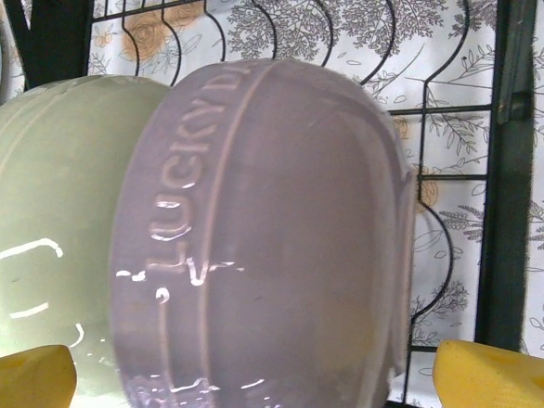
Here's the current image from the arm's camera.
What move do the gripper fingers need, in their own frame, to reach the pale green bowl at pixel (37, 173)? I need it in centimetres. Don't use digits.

left: six centimetres, up: four centimetres, forward: three centimetres

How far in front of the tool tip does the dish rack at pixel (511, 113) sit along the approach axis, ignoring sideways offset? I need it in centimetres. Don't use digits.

thirteen centimetres

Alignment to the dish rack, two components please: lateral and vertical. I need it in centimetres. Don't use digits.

right: fifteen centimetres, up: four centimetres

